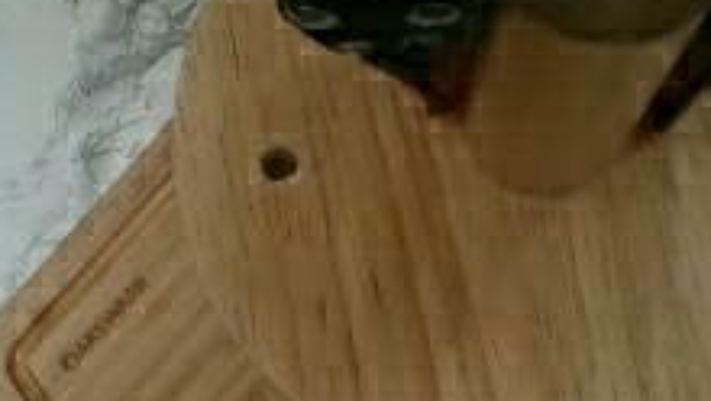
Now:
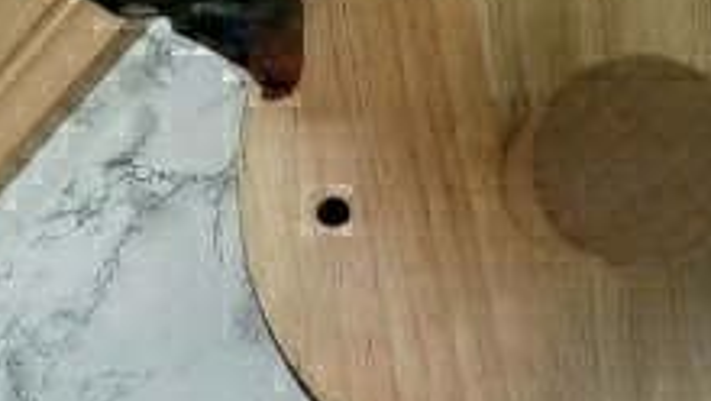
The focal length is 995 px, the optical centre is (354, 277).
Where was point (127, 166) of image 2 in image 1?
out of view
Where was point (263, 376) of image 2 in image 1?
out of view
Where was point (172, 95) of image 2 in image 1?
out of view
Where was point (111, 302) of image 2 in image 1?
out of view
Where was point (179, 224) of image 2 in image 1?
out of view
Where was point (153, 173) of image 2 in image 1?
out of view
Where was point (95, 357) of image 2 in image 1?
out of view
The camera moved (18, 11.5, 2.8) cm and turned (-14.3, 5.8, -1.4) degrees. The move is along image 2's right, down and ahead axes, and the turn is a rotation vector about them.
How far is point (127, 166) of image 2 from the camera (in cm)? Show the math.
Same point in image 1: out of view, so can't triangulate
Depth by eye ~ 37.4 cm
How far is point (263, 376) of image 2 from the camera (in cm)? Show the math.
Same point in image 1: out of view, so can't triangulate
Depth by eye ~ 37.4 cm
